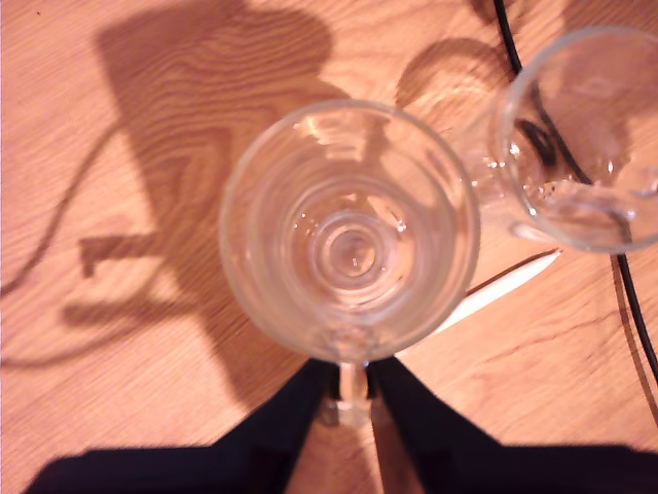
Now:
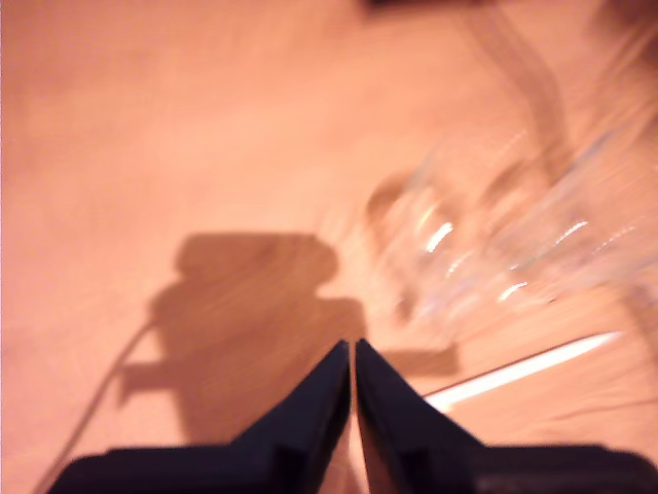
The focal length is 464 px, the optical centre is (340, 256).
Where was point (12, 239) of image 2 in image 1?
out of view
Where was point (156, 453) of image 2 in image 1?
on the gripper
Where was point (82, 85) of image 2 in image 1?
out of view
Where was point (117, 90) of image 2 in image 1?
out of view
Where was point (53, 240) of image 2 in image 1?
out of view
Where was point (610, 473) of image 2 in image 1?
on the gripper
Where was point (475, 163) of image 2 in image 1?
[371, 48]
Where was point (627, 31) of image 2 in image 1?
out of view
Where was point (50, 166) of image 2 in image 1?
out of view
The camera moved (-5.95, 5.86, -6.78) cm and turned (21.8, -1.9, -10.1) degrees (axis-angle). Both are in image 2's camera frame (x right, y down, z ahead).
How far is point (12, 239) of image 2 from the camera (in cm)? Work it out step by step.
Match in image 1: out of view, so can't triangulate
Estimated depth ≈ 27.6 cm
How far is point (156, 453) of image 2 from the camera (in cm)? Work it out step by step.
Match in image 1: it moves with the camera, so can't triangulate
Estimated depth ≈ 5.8 cm
